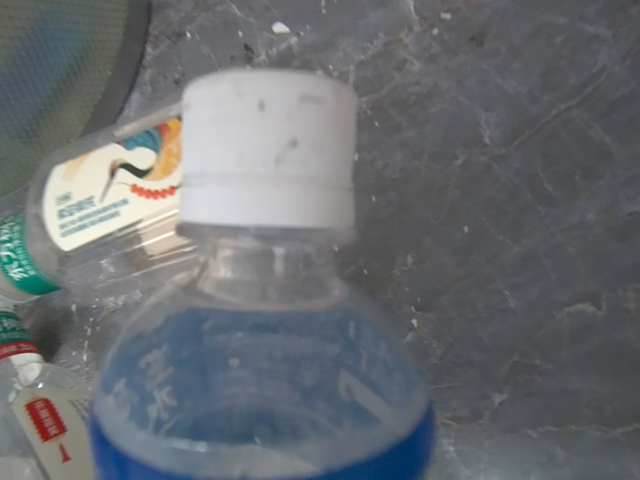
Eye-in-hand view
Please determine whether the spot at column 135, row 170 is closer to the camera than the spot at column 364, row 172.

yep

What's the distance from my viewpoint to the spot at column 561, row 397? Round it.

approx. 15 cm

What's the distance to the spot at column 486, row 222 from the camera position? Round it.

approx. 16 cm

